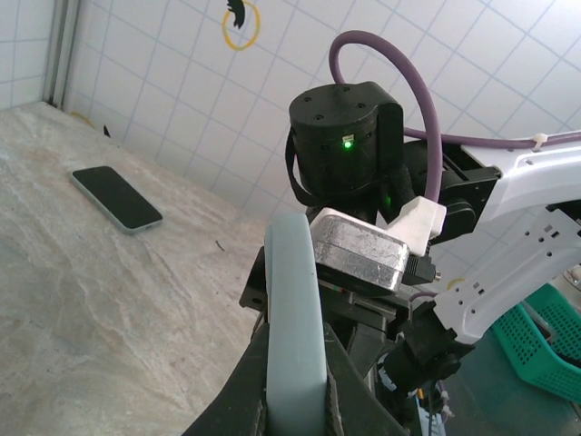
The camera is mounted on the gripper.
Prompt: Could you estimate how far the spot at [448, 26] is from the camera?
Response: The camera is 60 centimeters from the spot at [448, 26].

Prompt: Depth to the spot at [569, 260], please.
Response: The depth is 39 centimeters.

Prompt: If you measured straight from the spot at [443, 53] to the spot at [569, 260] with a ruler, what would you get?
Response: approx 41 centimeters

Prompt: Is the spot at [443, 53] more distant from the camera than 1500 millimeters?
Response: Nope.

